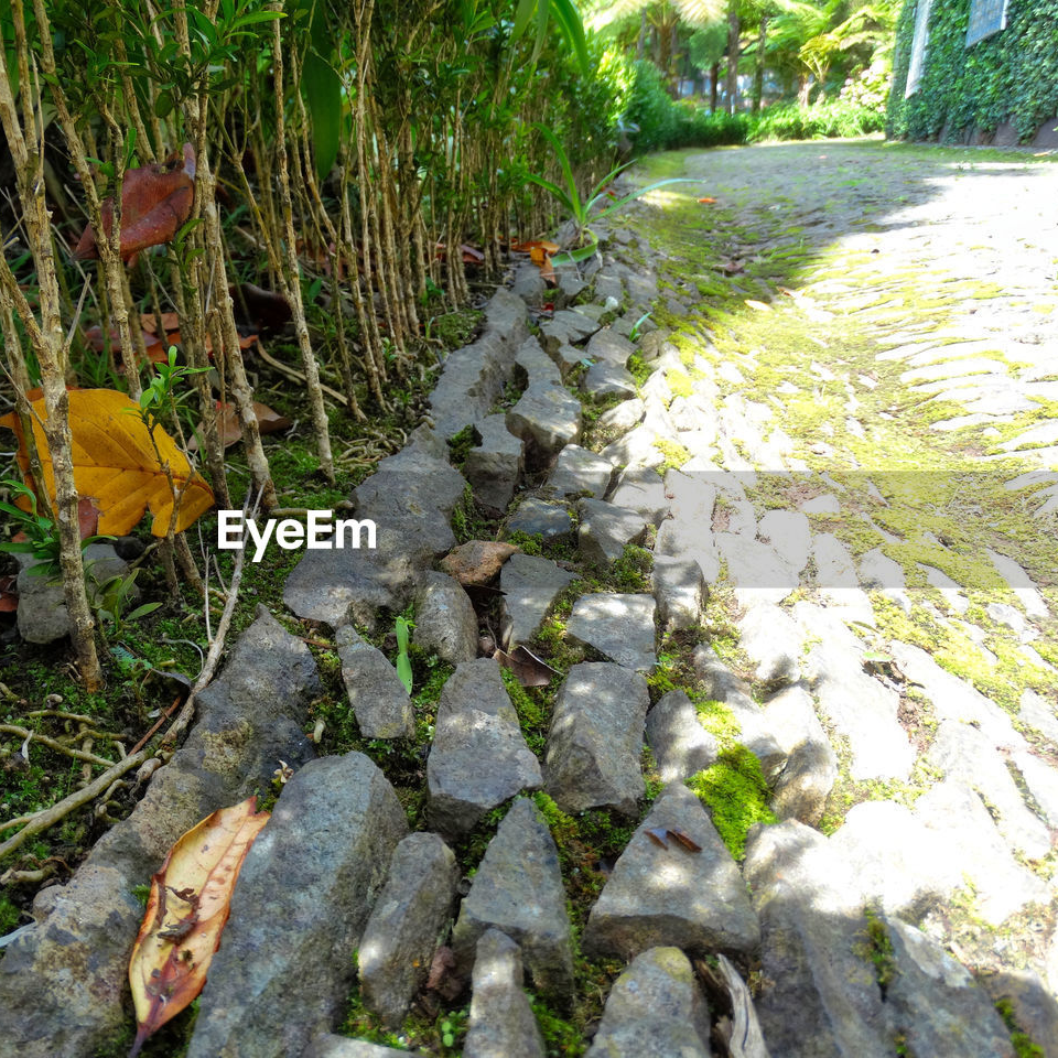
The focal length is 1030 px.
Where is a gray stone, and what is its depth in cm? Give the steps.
Location: (521, 900)
Endpoints: (515, 801), (533, 991)
Size in the image = √((533 - 515)² + (991 - 801)²) = 191 px
True size ≈ 8.6 cm
Depth = focal length · true size / size in the image = 1030 · 8.6 / 191 = 46.4 cm
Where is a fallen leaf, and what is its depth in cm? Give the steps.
Location: (187, 916)
Endpoints: (133, 1054), (251, 797)
Size in the image = √((251 - 133)² + (1054 - 797)²) = 283 px
True size ≈ 12.6 cm
Depth = focal length · true size / size in the image = 1030 · 12.6 / 283 = 45.9 cm
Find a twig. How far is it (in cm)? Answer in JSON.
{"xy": [58, 812], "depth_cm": 49.7}
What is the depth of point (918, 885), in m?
0.48
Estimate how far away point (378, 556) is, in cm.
71.6
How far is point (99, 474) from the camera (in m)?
0.61
